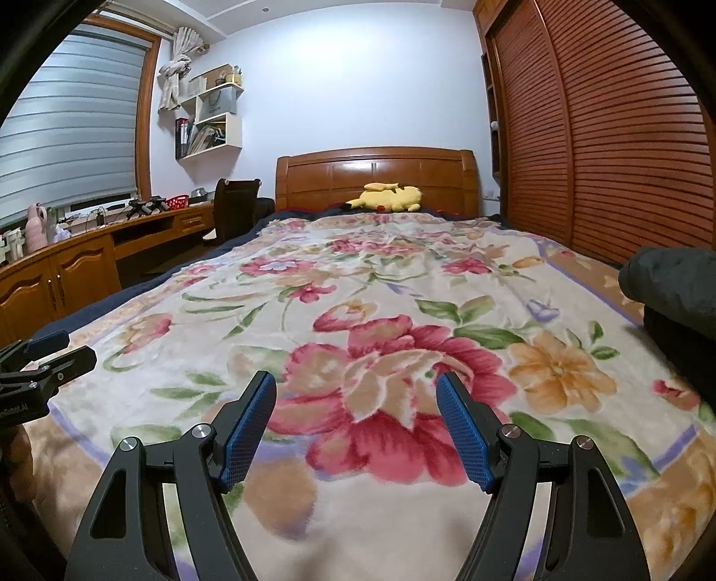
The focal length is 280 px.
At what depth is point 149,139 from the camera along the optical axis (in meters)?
1.33

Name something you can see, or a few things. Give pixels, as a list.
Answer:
- dark garment (676,286)
- blanket (403,277)

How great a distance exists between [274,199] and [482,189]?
147.3 centimetres

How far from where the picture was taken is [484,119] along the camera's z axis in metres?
1.51

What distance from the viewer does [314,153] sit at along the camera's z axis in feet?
5.51

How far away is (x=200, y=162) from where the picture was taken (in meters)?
1.76

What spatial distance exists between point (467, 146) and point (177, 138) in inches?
89.19

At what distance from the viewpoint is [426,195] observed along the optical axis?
1670mm

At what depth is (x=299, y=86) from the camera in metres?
1.54

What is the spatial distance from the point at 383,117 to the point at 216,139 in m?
1.31

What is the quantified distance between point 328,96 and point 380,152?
607 millimetres

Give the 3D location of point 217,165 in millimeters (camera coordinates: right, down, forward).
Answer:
(-1121, -1080, 1768)

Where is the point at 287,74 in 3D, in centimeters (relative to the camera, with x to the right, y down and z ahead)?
(-55.2, -173.6, 151.4)

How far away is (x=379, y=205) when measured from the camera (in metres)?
1.53

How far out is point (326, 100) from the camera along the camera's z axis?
62.10 inches
